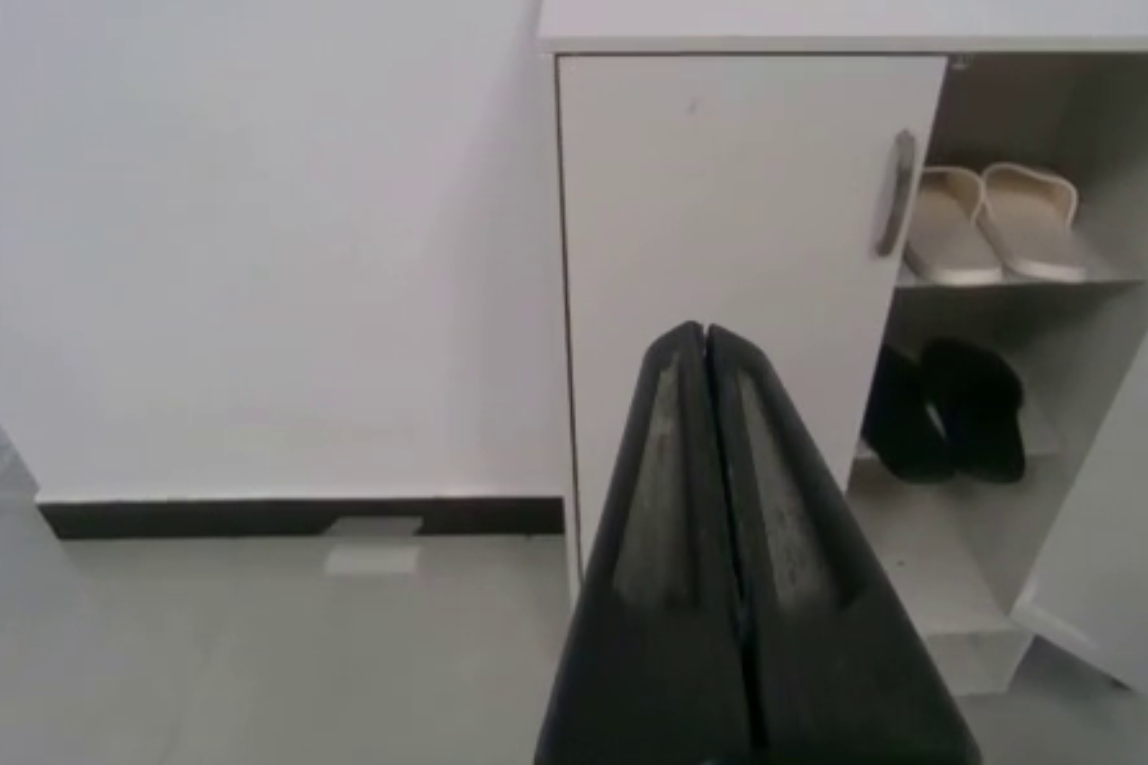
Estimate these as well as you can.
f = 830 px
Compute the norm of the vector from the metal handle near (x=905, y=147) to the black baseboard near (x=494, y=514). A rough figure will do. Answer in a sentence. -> They're about 30 inches apart.
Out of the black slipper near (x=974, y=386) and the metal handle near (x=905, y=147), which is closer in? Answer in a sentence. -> The metal handle is nearer.
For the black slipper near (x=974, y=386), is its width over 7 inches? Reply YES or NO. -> NO.
